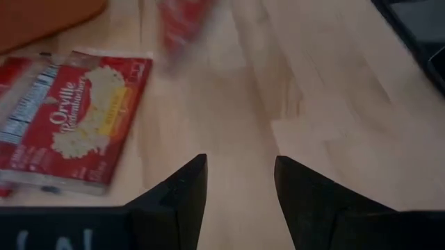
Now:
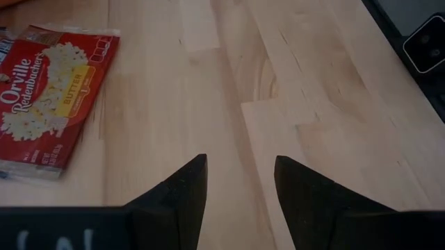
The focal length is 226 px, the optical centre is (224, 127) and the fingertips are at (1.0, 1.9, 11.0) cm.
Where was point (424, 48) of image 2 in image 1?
out of view
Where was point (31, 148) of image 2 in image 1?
[78, 165]
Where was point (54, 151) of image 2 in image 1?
[99, 168]
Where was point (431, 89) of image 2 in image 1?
out of view
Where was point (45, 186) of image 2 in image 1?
[91, 201]
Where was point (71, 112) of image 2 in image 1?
[112, 131]
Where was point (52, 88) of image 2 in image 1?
[95, 109]
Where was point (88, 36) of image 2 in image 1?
[124, 59]
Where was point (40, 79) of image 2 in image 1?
[84, 101]
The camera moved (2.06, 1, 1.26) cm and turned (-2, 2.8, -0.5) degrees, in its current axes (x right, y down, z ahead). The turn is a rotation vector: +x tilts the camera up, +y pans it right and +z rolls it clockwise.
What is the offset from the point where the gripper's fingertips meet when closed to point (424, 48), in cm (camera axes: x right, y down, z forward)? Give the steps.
Same point in image 1: out of view, so can't triangulate
Depth by eye ≈ 23.0 cm
Right of the camera ≈ 20.7 cm
Down from the camera ≈ -8.1 cm
Offset = (right, down, depth) - fingertips = (20.7, -8.1, 23.0) - (1.0, 1.9, 11.0) = (19.7, -10.0, 12.0) cm
Between the fingers? no
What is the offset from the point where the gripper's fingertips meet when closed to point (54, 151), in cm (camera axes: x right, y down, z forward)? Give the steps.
Same point in image 1: (99, 168)
Lens distortion: small
Corrected for the turn = (99, 168) rotated by (2, -2.8, 0.5) degrees = (85, 160)
Parallax in x = 85 - 54 = 31 px
Pixels from centre = 85 - 224 = -139 px
Depth = (focal length × move right - pixels from centre × move ahead) / parallax = (226 × 2.06 - (-139) × 1.26) / 31 = (465.56 - (-175.14)) / 31 = 640.7 / 31 = 20.7 cm
Right of the camera ≈ -15.7 cm
Down from the camera ≈ 2.3 cm
Offset = (right, down, depth) - fingertips = (-15.7, 2.3, 20.7) - (1.0, 1.9, 11.0) = (-16.7, 0.4, 9.7) cm
Between the fingers? no
